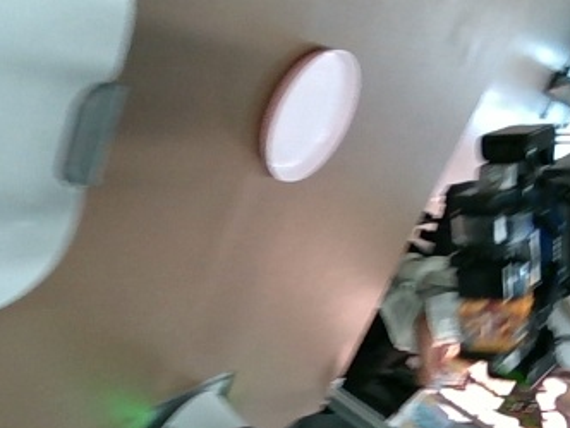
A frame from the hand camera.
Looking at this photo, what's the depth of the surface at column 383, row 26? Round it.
95 centimetres.
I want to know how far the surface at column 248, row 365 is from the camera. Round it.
116 centimetres.
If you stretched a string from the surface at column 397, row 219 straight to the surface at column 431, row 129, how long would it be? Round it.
21 centimetres.
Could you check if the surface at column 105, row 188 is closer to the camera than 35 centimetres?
No.
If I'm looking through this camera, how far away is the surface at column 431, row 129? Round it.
131 centimetres.
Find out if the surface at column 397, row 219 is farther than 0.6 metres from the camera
Yes.
